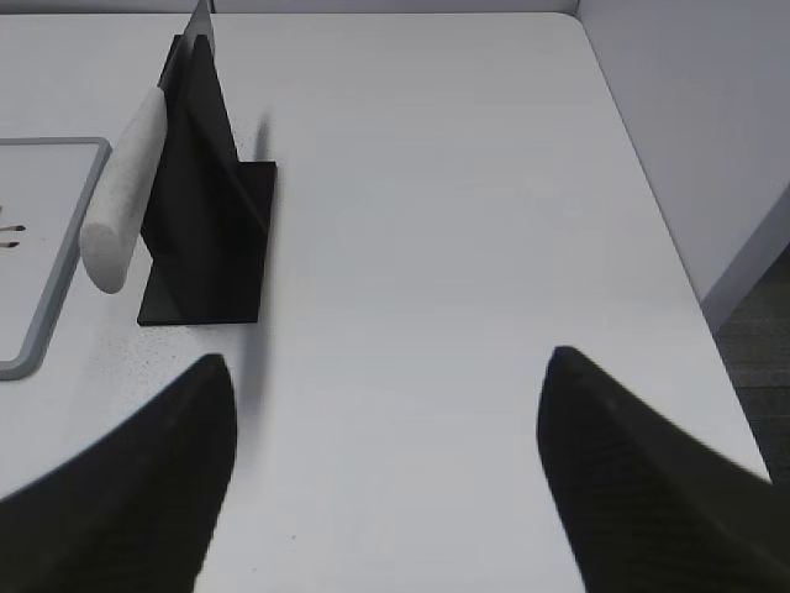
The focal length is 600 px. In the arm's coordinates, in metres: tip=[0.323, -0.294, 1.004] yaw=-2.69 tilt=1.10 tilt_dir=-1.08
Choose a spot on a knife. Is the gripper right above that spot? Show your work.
Knife: pixel (124, 209)
Spot straight below the gripper: below the image
Offset right in the image ≈ -0.121 m
Offset up in the image ≈ 0.136 m
Image right, in the arm's axes = (cos(yaw), sin(yaw)) = (cos(-2.69), sin(-2.69)) = (-0.900, -0.436)
Image up, in the arm's axes = (-sin(yaw), cos(yaw)) = (0.436, -0.900)
Move = offset right * image right + offset up * image up = -0.121 * (-0.900, -0.436) + 0.136 * (0.436, -0.900) = (0.168, -0.070) m
New position = tip + move = (0.323, -0.294) + (0.168, -0.070) = (0.491, -0.364) m
Length of the move = sqrt(0.168^2 + (-0.070)^2) = 0.182 m
Lined up (within 0.02 m)? 0.182 >= 0.02, so no
